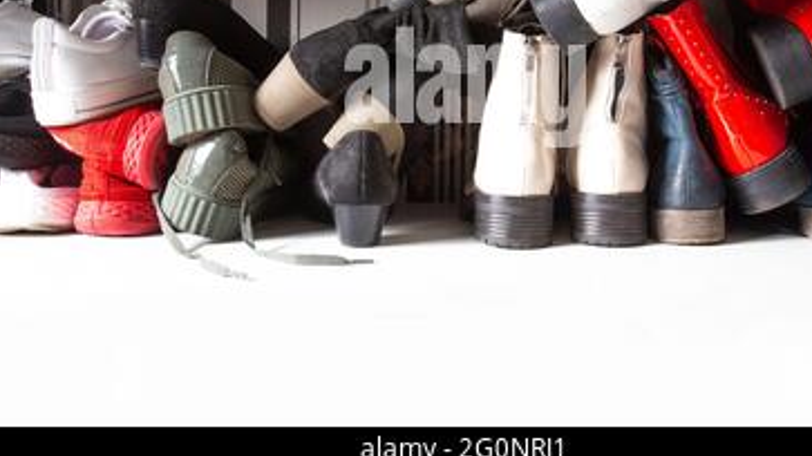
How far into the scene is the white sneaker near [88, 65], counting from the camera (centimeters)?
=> The camera is 84.1 cm from the white sneaker near [88, 65].
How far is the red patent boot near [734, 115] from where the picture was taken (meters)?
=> About 0.814 m.
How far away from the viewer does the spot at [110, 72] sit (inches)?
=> Its depth is about 33.6 in.
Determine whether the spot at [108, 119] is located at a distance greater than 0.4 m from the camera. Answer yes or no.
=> yes
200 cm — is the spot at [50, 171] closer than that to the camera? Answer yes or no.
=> yes
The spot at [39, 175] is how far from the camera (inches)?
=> Roughly 34.1 in from the viewpoint.
